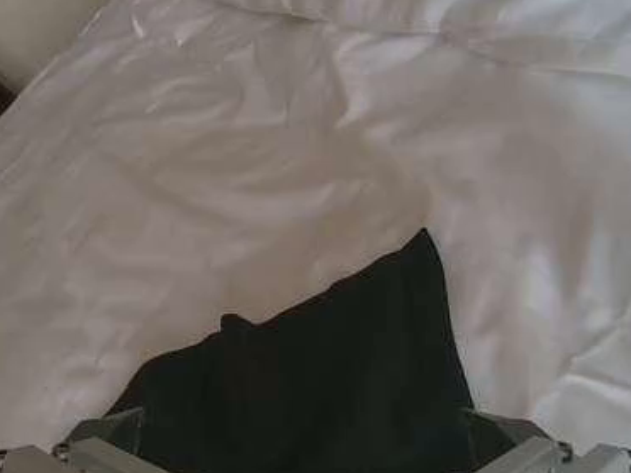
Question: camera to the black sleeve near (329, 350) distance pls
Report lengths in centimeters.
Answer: Its depth is about 38.2 centimeters.

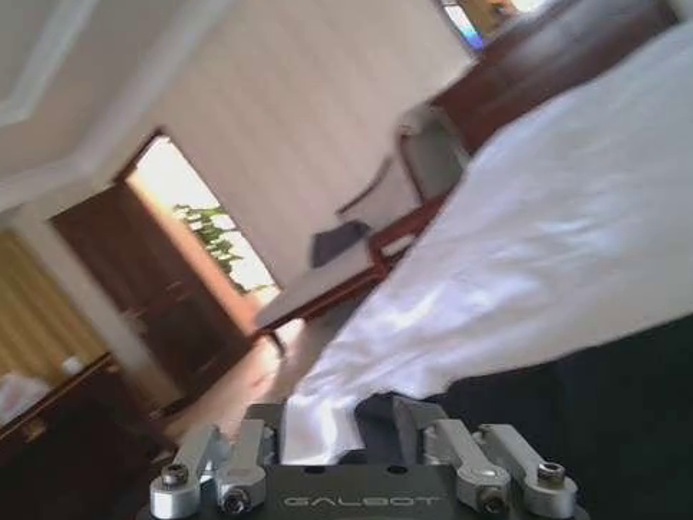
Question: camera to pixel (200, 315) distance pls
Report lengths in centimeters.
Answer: Its depth is about 509.5 centimeters.

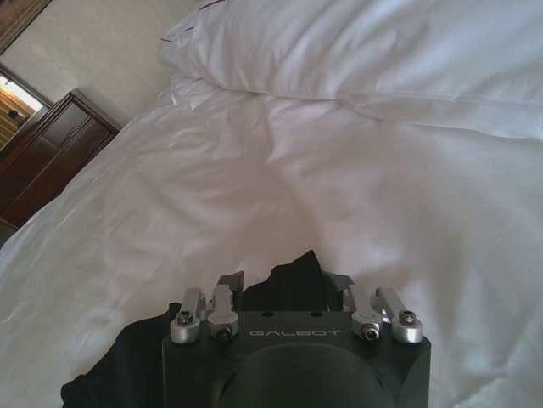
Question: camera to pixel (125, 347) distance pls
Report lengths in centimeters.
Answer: Its depth is about 33.9 centimeters.

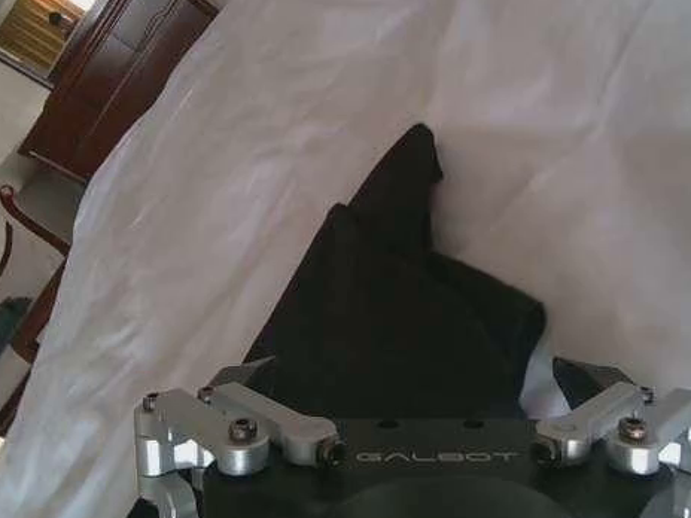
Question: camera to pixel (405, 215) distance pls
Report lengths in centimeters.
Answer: Its depth is about 31.0 centimeters.

